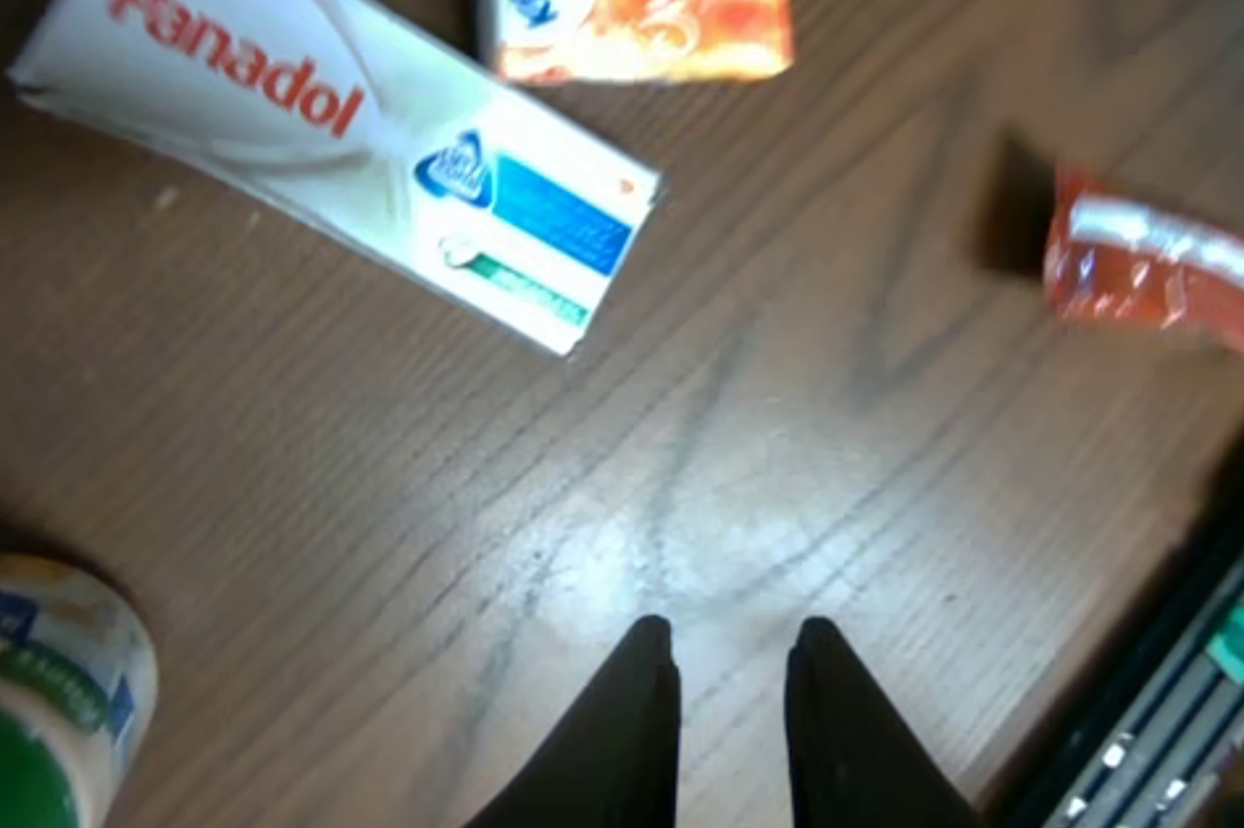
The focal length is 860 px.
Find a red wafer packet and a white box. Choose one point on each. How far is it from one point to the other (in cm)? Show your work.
Red wafer packet: pixel (1153, 269), depth ≈ 27.9 cm
White box: pixel (211, 53), depth ≈ 17.5 cm
Gap across the image ≈ 24.9 cm
Depth gap = 27.9 − 17.5 = 10.4 cm
Total distance = √(gap across the image² + depth gap²) = √(24.9² + 10.4²) = 27.0 cm
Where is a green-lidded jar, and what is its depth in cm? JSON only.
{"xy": [14, 645], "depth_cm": 16.3}
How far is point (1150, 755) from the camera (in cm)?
33.2
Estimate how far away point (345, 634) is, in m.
0.229
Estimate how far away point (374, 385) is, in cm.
22.1
